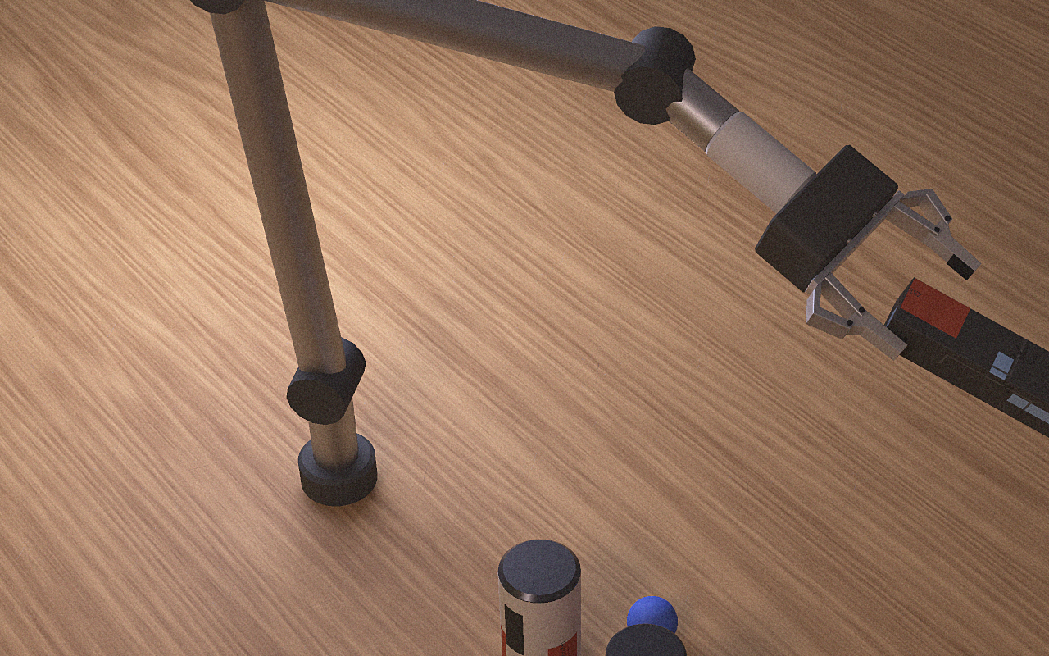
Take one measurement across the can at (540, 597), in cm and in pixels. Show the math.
Actual size ≈ 6.4 cm
Endpoints: (499, 597), (580, 597)
Size in the image = 580 - 499 = 81 px
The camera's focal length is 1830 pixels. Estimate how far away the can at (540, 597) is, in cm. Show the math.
Depth = focal length × actual size / size in the image = 1830 × 6.4 / 81 = 144.6 cm
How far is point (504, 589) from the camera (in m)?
1.446
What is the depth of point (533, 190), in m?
2.020
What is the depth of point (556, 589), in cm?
143.8
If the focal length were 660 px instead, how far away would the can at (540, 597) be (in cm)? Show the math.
Depth = focal length × actual size / size in the image = 660 × 6.4 / 81 = 52.1 cm
